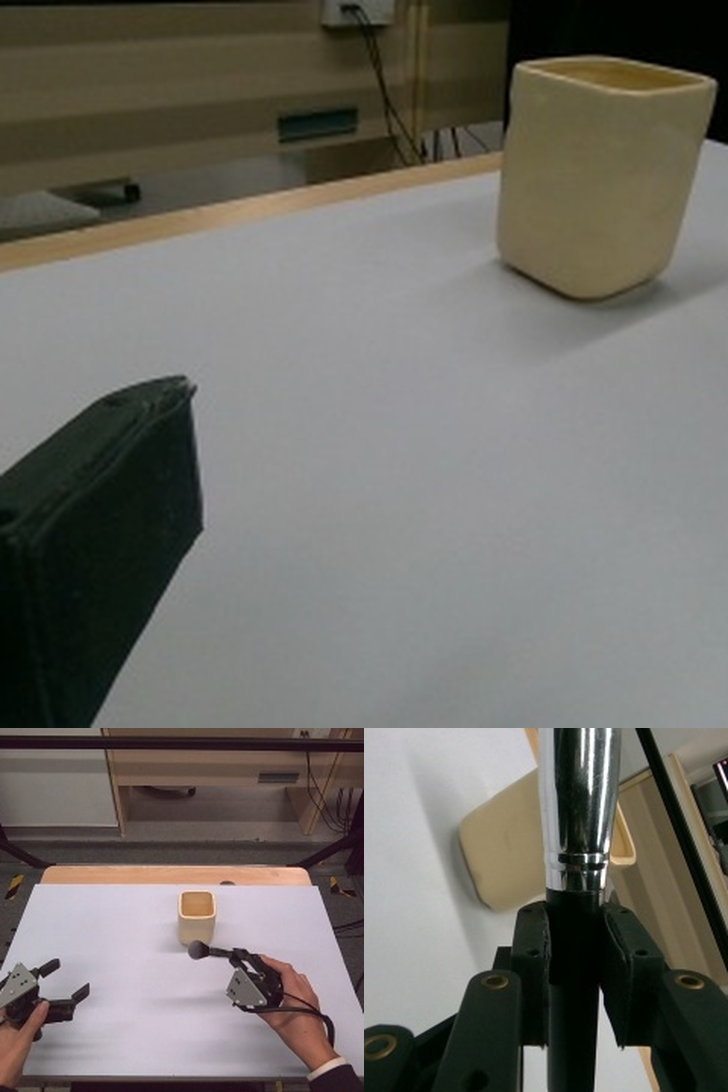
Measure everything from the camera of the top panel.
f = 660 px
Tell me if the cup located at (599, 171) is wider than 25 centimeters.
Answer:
No
